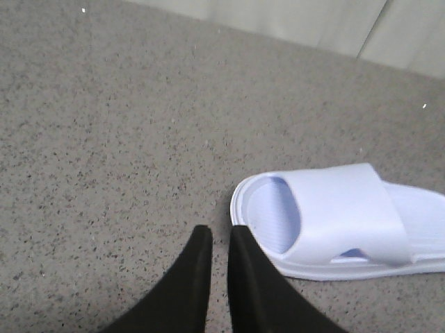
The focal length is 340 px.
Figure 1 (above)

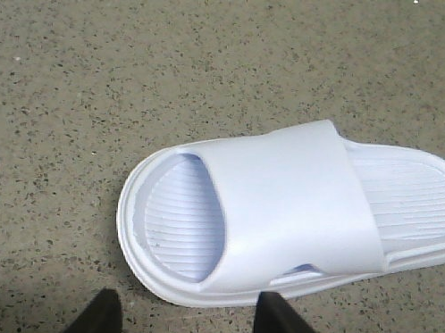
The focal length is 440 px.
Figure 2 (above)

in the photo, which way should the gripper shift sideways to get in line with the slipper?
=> right
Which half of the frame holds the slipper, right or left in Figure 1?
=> right
